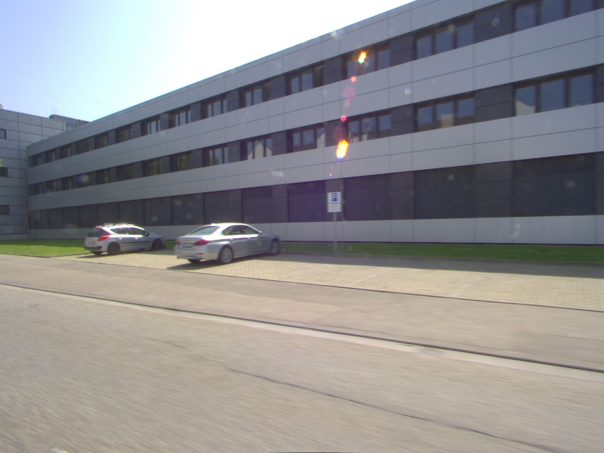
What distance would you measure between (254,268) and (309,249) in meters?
4.78

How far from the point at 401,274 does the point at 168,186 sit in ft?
78.4

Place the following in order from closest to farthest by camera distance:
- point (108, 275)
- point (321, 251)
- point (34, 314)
point (34, 314), point (108, 275), point (321, 251)

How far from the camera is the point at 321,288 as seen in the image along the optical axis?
890cm

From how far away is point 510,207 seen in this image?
50.4ft

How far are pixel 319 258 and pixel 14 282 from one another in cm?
990

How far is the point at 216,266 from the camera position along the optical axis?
44.1 feet

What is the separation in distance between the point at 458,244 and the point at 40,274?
650 inches

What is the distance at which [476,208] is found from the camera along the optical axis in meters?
16.2

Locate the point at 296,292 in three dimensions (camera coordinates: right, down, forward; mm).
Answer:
(-113, 1458, 8440)

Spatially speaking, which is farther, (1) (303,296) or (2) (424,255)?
(2) (424,255)

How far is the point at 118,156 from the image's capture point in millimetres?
34218

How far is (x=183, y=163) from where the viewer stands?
1405 inches

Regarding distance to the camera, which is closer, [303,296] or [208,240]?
[303,296]

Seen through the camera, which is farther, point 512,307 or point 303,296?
point 303,296

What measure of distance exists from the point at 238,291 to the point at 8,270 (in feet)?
36.8

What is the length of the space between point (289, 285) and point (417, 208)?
10.5m

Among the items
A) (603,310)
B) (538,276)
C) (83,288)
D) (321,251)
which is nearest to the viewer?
(603,310)

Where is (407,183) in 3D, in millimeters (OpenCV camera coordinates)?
(5166, -2038, 18029)

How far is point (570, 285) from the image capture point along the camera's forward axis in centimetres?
793

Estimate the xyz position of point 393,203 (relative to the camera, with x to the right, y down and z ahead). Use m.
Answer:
(4.57, -1.12, 18.47)

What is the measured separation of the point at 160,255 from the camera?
60.1ft

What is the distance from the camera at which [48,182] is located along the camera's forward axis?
44.2m
